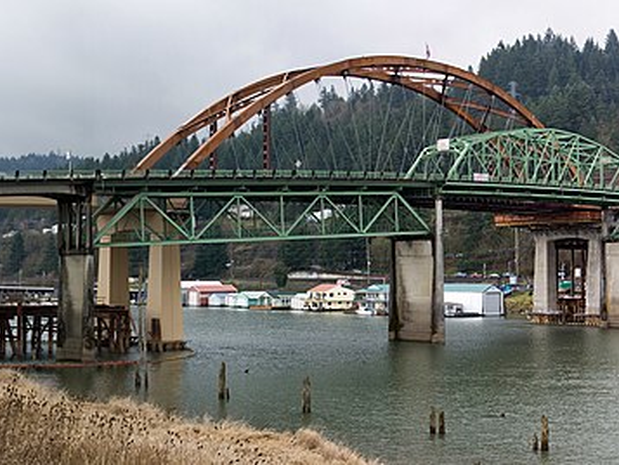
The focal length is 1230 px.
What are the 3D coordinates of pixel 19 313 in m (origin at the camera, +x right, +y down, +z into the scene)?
(-18.65, 5.19, 79.06)

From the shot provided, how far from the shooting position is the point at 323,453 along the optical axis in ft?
115

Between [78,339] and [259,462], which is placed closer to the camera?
[259,462]

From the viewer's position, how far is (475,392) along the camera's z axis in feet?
196

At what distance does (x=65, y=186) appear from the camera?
77.0 m

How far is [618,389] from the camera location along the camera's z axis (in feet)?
204

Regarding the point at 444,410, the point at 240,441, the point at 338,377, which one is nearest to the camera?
the point at 240,441

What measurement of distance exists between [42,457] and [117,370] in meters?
50.6

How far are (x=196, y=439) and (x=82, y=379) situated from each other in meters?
33.7

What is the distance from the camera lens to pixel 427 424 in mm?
48142

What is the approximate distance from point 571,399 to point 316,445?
24182mm

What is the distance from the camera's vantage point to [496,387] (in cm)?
6244

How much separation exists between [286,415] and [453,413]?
7.02 m

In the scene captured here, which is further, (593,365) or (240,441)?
(593,365)

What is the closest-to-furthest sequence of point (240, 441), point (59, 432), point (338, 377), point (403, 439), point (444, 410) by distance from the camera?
point (59, 432) < point (240, 441) < point (403, 439) < point (444, 410) < point (338, 377)

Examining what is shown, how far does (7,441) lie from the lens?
69.3 ft

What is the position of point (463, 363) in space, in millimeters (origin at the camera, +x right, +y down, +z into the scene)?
(9703, 8233, 77285)

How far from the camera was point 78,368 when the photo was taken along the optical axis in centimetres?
7089

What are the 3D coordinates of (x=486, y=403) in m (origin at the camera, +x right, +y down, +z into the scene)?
(7.99, 7.72, 55.53)

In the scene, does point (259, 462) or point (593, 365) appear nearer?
point (259, 462)

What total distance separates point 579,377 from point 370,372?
11.8 metres

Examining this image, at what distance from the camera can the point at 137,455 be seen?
865 inches

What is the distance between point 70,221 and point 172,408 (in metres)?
30.7
